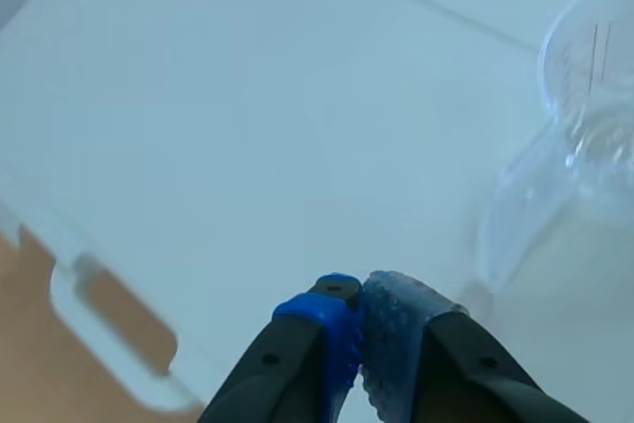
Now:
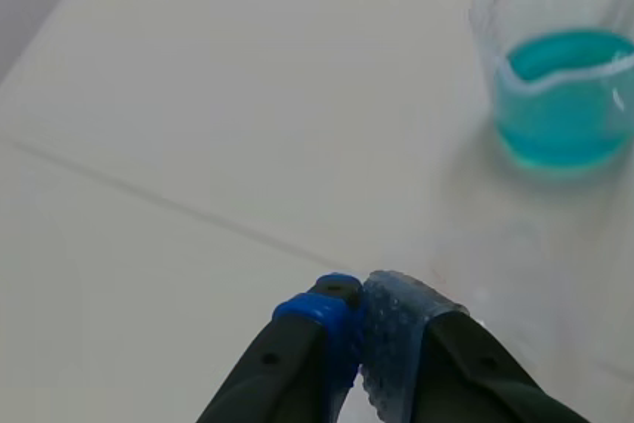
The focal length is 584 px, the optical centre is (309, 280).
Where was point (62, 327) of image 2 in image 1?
[205, 110]
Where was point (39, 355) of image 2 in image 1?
[179, 132]
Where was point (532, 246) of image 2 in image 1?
out of view
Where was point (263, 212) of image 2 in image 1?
[424, 31]
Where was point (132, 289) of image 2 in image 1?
[280, 84]
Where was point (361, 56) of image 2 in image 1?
out of view
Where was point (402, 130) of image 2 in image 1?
out of view
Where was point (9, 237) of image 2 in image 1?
[157, 24]
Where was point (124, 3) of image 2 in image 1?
out of view
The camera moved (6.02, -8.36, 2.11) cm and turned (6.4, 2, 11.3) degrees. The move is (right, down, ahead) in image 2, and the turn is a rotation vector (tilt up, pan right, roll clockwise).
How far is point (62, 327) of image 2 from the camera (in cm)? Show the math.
Same point in image 1: (205, 110)
Lens distortion: small
With the camera's turn undone = (205, 110) rotated by (-6.4, -2, -11.3) degrees = (162, 202)
Disparity in y = 202 - 327 = -125 px
Pixels from centre = 202 - 280 = -78 px
Depth = (focal length * move down - pixels from centre * move ahead) / disparity = (584 * (-8.36) - (-78) * 2.11) / (-125) = (-4882.24 - (-164.58)) / (-125) = -4717.66 / (-125) = 37.7 cm
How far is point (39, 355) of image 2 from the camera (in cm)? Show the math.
Same point in image 1: (179, 132)
Lens distortion: small
With the camera's turn undone = (179, 132) rotated by (-6.4, -2, -11.3) degrees = (140, 228)
Disparity in y = 228 - 355 = -127 px
Pixels from centre = 228 - 280 = -52 px
Depth = (focal length * move down - pixels from centre * move ahead) / disparity = (584 * (-8.36) - (-52) * 2.11) / (-127) = (-4882.24 - (-109.72)) / (-127) = -4772.52 / (-127) = 37.6 cm
